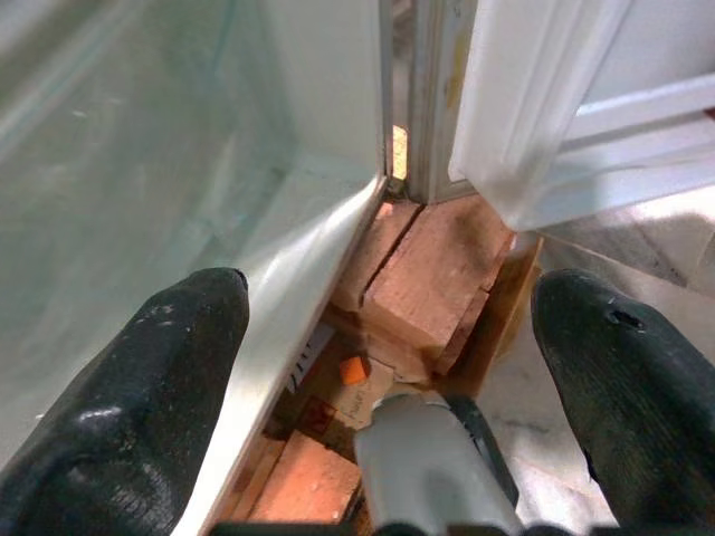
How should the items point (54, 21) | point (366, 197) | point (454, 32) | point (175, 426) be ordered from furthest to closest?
point (366, 197)
point (454, 32)
point (54, 21)
point (175, 426)

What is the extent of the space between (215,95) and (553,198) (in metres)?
0.24

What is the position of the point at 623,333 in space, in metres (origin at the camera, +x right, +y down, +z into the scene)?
(0.042, 0.010, 0.072)

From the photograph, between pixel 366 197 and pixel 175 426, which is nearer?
pixel 175 426

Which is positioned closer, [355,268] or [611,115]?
[611,115]

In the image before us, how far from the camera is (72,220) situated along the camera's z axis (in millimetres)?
242

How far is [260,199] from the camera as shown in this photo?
400 mm

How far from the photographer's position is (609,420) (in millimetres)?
73

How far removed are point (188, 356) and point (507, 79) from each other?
0.27 meters

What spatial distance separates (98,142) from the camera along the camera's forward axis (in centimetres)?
23.5

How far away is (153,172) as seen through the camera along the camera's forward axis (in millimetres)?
284

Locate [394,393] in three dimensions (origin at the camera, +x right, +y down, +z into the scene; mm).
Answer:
(44, 157, 565)

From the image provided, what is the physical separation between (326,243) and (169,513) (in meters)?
0.33

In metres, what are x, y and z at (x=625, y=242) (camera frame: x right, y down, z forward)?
(0.395, -0.036, 0.676)

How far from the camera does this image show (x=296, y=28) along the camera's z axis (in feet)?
1.01

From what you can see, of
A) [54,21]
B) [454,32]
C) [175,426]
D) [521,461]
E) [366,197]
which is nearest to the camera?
[175,426]

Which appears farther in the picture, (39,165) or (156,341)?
(39,165)

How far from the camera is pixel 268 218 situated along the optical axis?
399 mm

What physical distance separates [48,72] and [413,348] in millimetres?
377

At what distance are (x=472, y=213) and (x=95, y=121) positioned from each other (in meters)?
0.34

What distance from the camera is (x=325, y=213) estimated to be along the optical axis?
0.40m

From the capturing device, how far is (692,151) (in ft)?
1.04

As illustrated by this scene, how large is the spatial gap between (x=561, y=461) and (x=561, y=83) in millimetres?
488
